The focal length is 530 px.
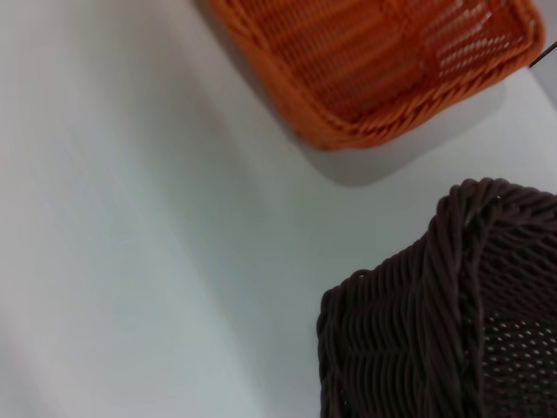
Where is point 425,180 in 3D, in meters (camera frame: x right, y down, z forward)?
(0.112, -0.023, 0.420)

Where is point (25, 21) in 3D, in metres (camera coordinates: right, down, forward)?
(-0.174, -0.127, 0.358)

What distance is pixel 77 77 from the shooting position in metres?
0.357

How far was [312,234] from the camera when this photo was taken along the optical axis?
0.378 m

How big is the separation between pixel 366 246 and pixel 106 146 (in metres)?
0.195

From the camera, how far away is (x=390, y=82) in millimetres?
418

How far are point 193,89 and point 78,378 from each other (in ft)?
0.672

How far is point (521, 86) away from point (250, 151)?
10.38 inches

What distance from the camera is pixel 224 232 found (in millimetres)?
358

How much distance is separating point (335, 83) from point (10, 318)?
27.6cm

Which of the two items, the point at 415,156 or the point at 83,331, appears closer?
the point at 83,331

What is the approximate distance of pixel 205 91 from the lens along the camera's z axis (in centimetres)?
37.8

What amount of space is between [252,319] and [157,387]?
73 mm

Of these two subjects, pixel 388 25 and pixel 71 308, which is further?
pixel 388 25

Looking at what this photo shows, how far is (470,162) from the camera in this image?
43.8 cm

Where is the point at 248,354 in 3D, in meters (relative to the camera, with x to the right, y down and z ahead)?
(-0.024, 0.095, 0.349)

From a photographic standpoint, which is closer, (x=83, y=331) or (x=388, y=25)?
(x=83, y=331)

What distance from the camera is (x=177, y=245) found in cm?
34.7

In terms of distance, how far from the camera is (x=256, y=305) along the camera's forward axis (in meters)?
0.356

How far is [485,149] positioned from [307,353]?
0.231 m

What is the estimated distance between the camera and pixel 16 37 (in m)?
0.355
